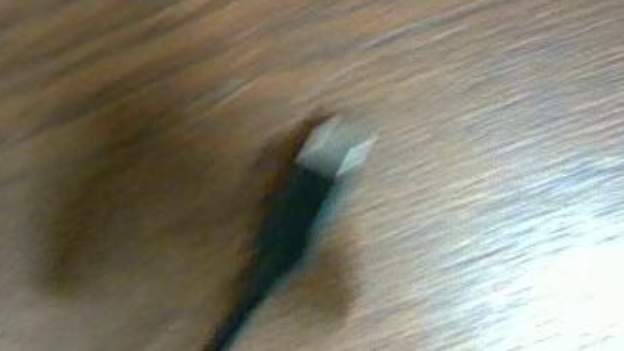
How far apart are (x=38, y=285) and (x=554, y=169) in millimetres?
98

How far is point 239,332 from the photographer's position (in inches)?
4.63

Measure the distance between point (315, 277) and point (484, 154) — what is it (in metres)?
0.039

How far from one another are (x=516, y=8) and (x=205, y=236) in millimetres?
69

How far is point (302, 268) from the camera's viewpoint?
117mm

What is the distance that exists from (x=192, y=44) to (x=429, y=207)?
0.053 m

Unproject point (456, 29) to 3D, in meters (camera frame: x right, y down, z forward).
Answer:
(0.025, -0.026, 0.112)

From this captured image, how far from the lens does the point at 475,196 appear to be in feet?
0.395

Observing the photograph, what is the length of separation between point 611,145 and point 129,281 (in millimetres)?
93

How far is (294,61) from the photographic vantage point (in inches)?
4.26

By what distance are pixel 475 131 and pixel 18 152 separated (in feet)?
0.270

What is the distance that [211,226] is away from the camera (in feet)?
0.367

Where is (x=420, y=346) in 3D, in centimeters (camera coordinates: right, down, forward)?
(2.1, 3.3, 12.5)

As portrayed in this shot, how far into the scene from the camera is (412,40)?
0.366 ft

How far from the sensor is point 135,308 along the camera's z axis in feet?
0.369

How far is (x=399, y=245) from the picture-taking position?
120mm

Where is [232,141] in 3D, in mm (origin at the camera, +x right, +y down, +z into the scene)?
(-14, -6, 109)

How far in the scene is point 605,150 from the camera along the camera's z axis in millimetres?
123
